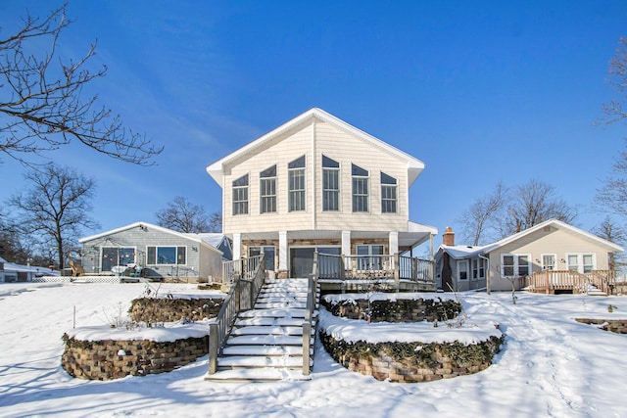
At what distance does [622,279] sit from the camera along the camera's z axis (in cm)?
2525

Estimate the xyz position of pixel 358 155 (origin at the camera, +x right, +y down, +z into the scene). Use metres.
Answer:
(1.72, -2.08, 17.80)

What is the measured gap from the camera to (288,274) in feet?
57.3

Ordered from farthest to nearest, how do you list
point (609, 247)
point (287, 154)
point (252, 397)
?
point (609, 247) → point (287, 154) → point (252, 397)

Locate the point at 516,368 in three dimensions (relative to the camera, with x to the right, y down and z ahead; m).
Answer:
(4.04, 3.18, 9.16)

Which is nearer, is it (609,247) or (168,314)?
(168,314)

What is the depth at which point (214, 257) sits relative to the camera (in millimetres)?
29156

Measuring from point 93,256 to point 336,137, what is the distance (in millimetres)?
16900

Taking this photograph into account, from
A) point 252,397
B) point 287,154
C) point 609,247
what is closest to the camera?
point 252,397

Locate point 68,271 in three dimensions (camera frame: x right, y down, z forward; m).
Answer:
(-15.85, 4.05, 29.72)

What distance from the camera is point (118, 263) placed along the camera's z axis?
26188 mm

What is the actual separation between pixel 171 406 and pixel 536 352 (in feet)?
24.4

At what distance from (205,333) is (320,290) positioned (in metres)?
4.50

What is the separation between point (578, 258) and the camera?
23.3 metres

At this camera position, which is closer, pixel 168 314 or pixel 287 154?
pixel 168 314

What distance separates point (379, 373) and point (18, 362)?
838cm

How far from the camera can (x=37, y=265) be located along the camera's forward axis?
4866 centimetres

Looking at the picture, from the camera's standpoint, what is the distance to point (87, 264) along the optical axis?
26.3 meters

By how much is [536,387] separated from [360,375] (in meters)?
3.21

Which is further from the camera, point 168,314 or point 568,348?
point 168,314

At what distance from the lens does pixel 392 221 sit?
57.9 ft

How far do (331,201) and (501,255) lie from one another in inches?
456

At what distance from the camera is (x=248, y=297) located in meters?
12.3
